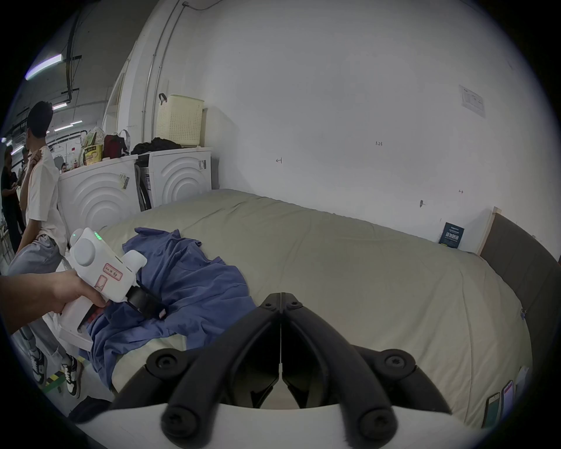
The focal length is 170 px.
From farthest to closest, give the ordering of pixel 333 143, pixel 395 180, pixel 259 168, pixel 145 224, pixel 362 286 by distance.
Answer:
pixel 259 168 > pixel 333 143 > pixel 395 180 > pixel 145 224 > pixel 362 286

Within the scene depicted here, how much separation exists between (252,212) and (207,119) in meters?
1.22

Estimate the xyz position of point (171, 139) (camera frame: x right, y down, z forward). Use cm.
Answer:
(-90.0, -70.4, 105.2)

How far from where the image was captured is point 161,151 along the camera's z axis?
84.1 cm

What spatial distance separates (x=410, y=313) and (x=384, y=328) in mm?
107

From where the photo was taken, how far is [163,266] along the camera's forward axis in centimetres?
37.7

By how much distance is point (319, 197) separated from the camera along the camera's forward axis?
107.0 centimetres

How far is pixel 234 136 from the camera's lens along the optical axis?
123.7cm

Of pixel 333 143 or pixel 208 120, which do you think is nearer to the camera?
pixel 333 143

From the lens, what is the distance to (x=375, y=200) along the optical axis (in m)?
0.90

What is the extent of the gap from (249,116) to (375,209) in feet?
3.72

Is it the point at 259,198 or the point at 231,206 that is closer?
the point at 231,206

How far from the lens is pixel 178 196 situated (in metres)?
1.07

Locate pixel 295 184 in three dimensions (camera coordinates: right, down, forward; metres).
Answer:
(0.102, -0.283, 1.122)

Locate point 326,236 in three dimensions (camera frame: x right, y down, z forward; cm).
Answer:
(18.7, 4.9, 66.1)

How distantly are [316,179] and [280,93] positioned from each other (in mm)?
689

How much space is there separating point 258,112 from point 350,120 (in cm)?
67.6

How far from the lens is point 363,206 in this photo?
3.120ft

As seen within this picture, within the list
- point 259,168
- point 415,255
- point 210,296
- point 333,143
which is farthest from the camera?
point 259,168

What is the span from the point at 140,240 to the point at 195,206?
1.381 ft

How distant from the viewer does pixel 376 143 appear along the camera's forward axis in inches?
31.15

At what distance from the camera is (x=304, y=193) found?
3.654 ft

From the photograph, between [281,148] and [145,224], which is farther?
[281,148]
